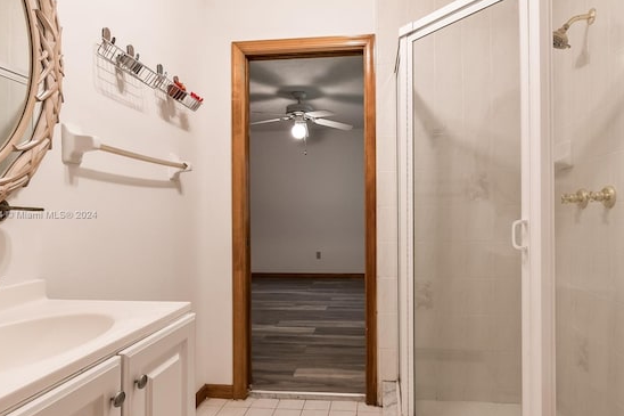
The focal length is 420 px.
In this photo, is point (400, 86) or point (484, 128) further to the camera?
point (400, 86)

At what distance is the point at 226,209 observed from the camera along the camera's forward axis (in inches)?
96.2

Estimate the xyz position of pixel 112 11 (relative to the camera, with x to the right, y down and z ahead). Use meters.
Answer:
(-0.76, -0.75, 1.63)

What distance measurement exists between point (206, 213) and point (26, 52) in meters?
1.36

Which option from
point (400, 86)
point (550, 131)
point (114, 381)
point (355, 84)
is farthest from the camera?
point (355, 84)

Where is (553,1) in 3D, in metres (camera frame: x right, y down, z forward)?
(0.76, -0.65, 1.33)

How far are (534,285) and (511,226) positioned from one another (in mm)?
234

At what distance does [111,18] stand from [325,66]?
2559 millimetres

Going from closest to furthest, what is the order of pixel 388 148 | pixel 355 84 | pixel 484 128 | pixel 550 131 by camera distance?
pixel 550 131 < pixel 484 128 < pixel 388 148 < pixel 355 84

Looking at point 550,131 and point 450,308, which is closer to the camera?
point 550,131

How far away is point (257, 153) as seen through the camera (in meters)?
6.85

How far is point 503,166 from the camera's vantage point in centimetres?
146

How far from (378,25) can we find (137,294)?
182cm

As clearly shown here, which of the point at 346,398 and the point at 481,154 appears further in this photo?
the point at 346,398

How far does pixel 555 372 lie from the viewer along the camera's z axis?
1.27 metres

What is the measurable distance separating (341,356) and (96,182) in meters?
2.17

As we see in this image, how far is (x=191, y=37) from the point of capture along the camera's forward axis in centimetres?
234

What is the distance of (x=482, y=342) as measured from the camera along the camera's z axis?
1.60 metres

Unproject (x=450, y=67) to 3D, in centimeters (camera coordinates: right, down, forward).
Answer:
(55, -56, 169)

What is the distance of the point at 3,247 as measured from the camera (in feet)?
3.78

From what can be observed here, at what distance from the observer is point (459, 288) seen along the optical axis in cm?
171

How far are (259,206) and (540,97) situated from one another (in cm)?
579

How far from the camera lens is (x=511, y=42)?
1.40m
